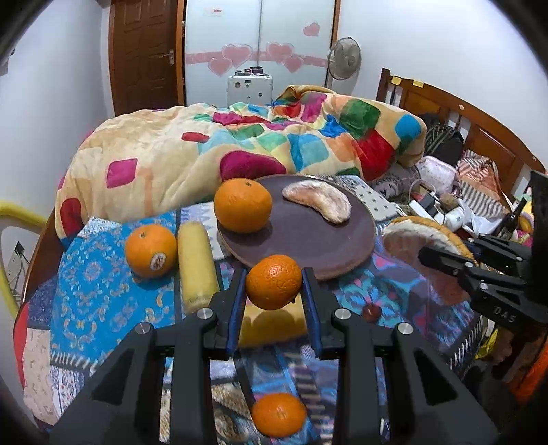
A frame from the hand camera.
The patterned bedspread at (103,291) lies at roughly 17.5 centimeters from the camera.
The camera sees the spot at (411,288) at a depth of 19.9 centimeters.
Ranking the spot at (240,297) and the spot at (418,227) by depth, the farther comes out as the spot at (418,227).
Of the two, the peeled pomelo wedge at (319,201) and the spot at (209,278), the farther is the peeled pomelo wedge at (319,201).
